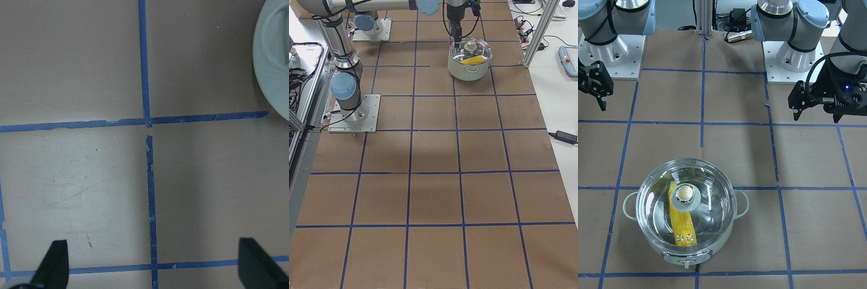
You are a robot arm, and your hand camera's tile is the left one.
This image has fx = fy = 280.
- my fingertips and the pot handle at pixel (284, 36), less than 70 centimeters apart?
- Yes.
